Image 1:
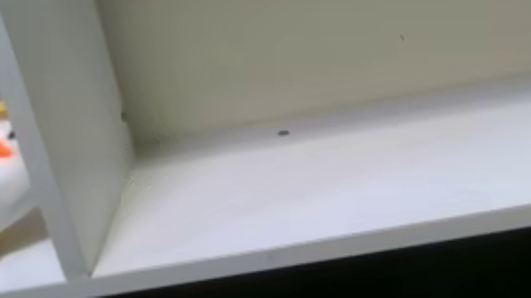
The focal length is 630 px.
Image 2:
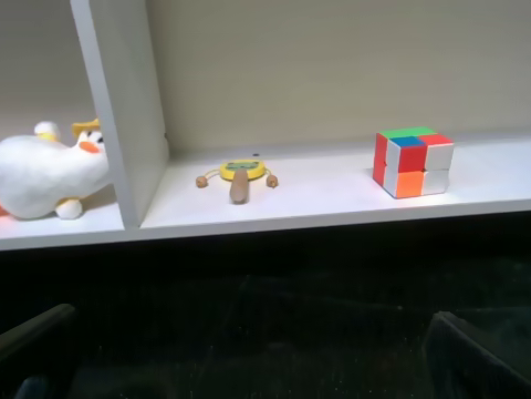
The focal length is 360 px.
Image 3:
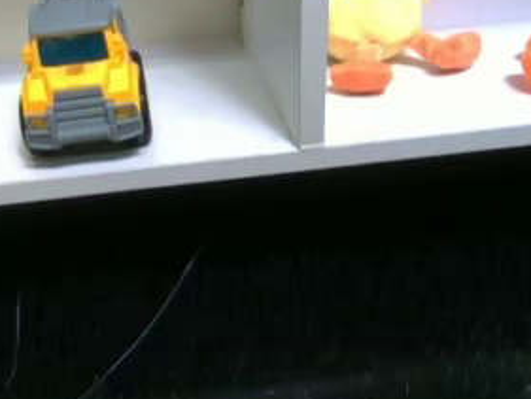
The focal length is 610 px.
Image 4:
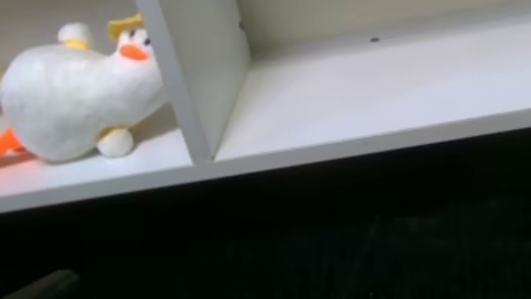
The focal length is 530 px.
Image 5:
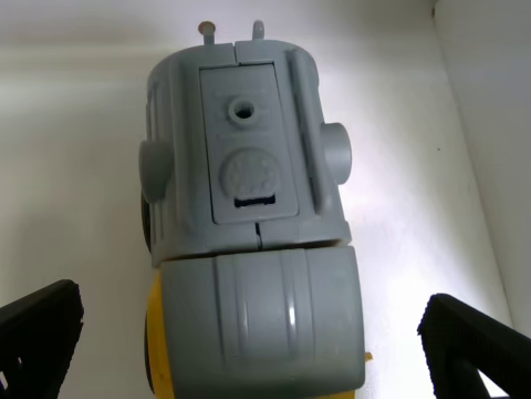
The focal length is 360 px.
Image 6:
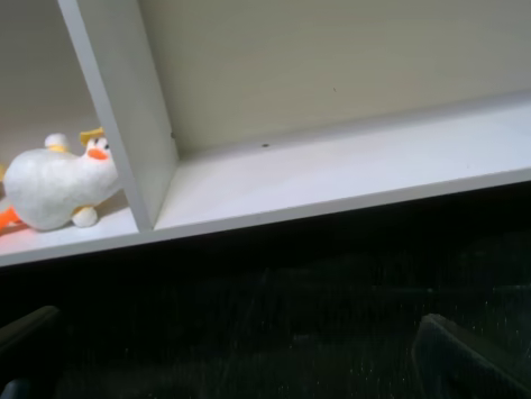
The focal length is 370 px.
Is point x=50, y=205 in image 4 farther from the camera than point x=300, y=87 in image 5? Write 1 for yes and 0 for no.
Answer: 1
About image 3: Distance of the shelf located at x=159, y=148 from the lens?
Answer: About 30.7 cm
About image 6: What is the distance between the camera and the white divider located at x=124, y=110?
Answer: About 29.4 cm
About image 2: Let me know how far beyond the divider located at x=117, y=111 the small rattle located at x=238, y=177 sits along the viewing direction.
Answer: About 10.4 cm
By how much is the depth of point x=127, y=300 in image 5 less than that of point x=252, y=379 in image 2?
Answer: 15.0 cm
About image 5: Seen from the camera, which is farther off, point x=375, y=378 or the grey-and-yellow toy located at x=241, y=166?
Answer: Point x=375, y=378
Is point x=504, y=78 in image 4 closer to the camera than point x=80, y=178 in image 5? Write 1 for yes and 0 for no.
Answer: 0
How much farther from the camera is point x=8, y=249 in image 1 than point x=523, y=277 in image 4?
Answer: 4.9 cm
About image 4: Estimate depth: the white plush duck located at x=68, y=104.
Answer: About 33.9 cm
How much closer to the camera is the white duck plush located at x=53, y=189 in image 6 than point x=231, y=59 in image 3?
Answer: 10.8 cm
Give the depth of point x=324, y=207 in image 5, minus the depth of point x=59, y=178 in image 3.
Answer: -21.5 cm
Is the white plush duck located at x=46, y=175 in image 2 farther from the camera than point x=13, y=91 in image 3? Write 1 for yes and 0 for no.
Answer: 0
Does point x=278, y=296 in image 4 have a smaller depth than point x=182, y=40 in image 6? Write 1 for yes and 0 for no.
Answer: 1
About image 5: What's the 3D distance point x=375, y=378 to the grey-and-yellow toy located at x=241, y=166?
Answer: About 9.9 cm
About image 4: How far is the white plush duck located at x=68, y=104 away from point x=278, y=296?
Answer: About 17.5 cm
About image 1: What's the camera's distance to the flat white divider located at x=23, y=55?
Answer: About 28.6 cm
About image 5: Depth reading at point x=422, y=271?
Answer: About 14.1 cm
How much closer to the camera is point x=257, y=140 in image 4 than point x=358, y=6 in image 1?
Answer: 10.1 cm
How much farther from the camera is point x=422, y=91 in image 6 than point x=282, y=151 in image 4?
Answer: 12.8 cm
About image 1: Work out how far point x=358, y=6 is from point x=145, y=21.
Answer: About 14.7 cm
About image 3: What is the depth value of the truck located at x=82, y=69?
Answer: About 27.9 cm
